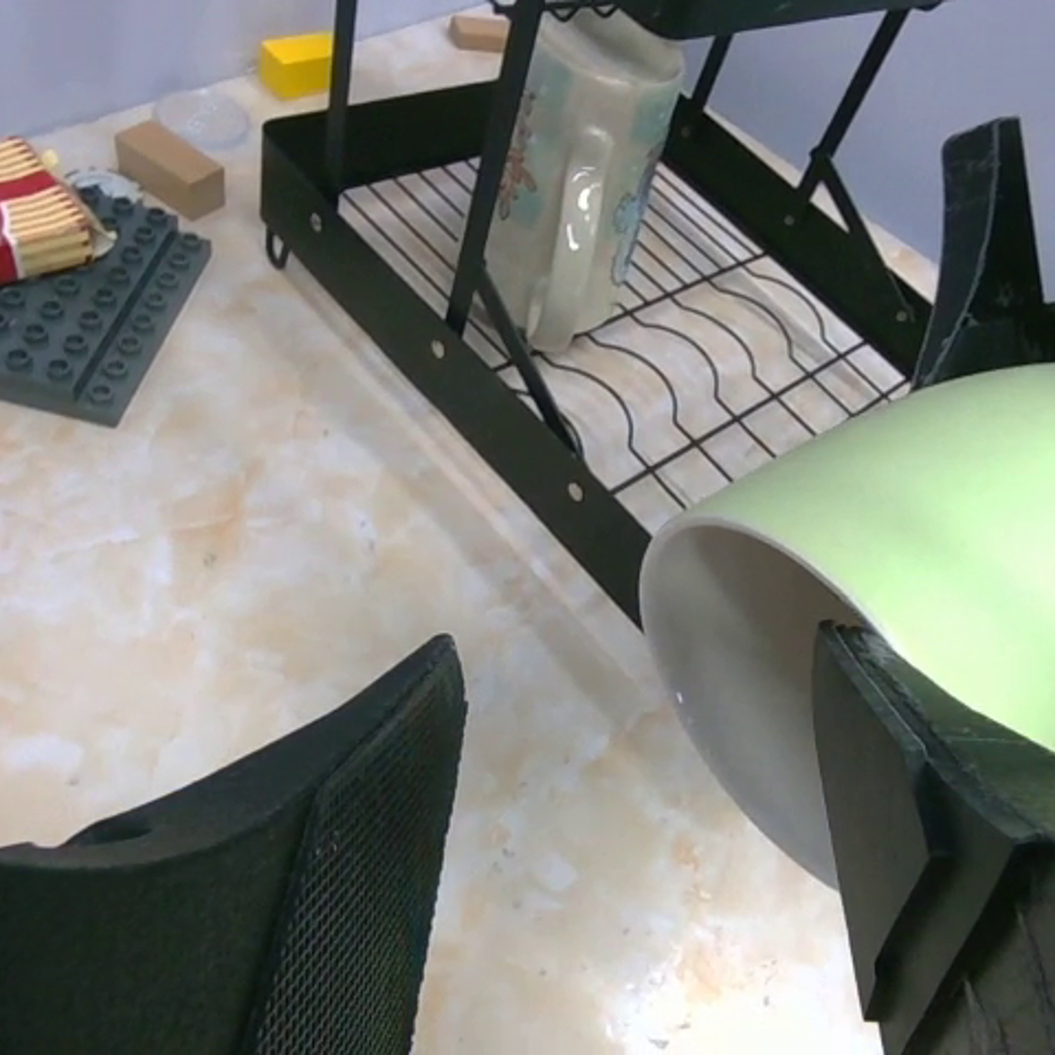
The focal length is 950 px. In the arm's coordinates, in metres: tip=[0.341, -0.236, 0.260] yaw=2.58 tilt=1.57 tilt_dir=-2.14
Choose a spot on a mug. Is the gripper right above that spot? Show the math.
Mug: pixel (598, 97)
Where the gripper would land: (454, 1014)
Error right in the picture ≈ -0.002 m
Error up in the picture ≈ 0.327 m
Picture right, in the arm's axes = (cos(yaw), sin(yaw)) = (cos(2.58), sin(2.58)) = (-0.846, 0.533)
Picture up, in the arm's axes = (-sin(yaw), cos(yaw)) = (-0.533, -0.846)
Move = error right × picture right + error up × picture up = -0.002 × (-0.846, 0.533) + 0.327 × (-0.533, -0.846) = (-0.173, -0.278) m
Goal = tip + move = (0.341, -0.236) + (-0.173, -0.278) = (0.168, -0.514) m
Distance to move = √((-0.173)² + (-0.278)²) = 0.327 m
Lined up (within 0.02 m)? 0.327 ≥ 0.02, so no
